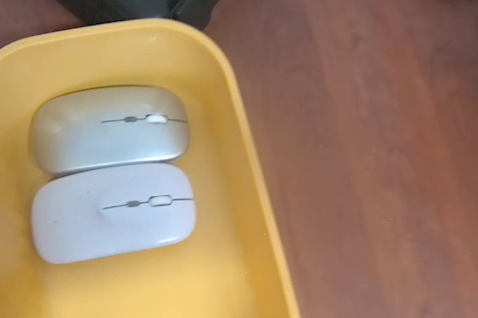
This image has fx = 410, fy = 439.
To sit at the horizontal centre of the frame, the silver mouse at (112, 125) should move right.
Vertical direction of the white mouse at (120, 208) from the silver mouse at (112, 125) in the frame: down
For the white mouse at (120, 208) to be centred across the width of the image, it must move to the right.
